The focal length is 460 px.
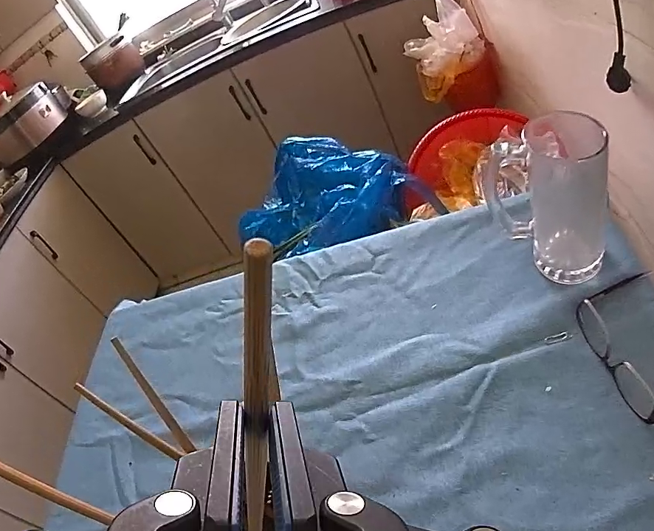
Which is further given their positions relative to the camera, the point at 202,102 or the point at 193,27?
the point at 193,27

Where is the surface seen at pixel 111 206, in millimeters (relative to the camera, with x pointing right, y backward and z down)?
(-795, -1552, -231)

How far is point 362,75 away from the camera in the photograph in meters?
1.275

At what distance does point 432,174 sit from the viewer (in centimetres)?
86.7

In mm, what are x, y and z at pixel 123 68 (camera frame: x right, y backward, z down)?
(-749, -1507, -779)

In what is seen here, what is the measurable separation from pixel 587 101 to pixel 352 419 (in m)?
0.625

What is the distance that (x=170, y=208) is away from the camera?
1.583 m

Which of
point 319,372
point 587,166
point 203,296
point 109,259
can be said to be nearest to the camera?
point 587,166

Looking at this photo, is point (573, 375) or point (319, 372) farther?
point (319, 372)

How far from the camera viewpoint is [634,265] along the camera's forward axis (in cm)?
39.1

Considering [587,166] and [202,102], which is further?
[202,102]

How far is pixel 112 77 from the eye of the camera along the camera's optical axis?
1499 mm

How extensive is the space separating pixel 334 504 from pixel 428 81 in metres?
1.143

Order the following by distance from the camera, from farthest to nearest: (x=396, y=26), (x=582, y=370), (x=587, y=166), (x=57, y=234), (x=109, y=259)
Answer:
(x=109, y=259)
(x=57, y=234)
(x=396, y=26)
(x=582, y=370)
(x=587, y=166)

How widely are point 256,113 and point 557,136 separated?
113.1cm

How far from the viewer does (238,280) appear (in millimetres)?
589

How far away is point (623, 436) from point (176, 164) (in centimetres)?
146.0

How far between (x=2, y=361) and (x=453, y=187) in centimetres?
117.1

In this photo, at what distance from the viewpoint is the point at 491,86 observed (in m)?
1.084

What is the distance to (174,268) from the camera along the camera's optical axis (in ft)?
5.922

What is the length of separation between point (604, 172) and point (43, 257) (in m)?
1.426

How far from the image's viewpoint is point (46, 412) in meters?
1.053

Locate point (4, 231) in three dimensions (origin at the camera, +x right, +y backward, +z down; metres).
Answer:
(-0.930, -1.081, -0.115)
